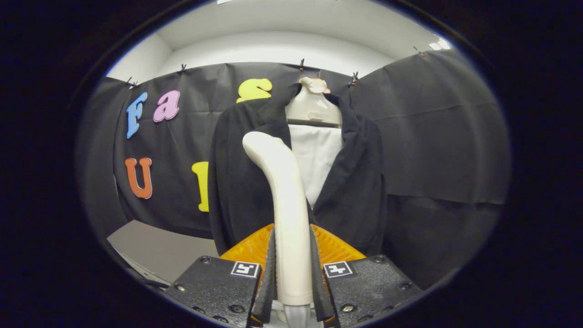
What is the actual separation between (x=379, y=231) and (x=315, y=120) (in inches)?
14.19

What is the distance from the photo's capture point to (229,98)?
64.8 cm

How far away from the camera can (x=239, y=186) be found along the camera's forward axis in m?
0.24

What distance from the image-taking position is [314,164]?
0.900ft

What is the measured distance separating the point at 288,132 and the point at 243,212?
0.609ft

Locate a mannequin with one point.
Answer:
(313, 107)

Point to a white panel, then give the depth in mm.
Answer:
(316, 159), 276 mm

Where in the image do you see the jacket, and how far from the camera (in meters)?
(241, 182), 0.244 meters

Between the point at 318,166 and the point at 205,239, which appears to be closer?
the point at 318,166

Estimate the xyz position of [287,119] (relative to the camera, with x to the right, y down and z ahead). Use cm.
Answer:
(-1.6, -11.1, 28.4)

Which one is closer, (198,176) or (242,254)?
(242,254)

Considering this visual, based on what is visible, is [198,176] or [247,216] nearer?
[247,216]

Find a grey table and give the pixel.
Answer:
(159,248)

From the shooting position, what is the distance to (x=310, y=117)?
29.1cm

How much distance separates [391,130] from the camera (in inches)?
21.24

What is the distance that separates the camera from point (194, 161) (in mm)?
623

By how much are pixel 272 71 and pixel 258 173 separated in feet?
2.65

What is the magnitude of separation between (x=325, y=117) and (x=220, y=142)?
228mm

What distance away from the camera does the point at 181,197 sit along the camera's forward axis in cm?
61.0

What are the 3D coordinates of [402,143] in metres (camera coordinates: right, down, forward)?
(0.449, -0.112, 0.486)

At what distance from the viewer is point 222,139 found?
0.26m
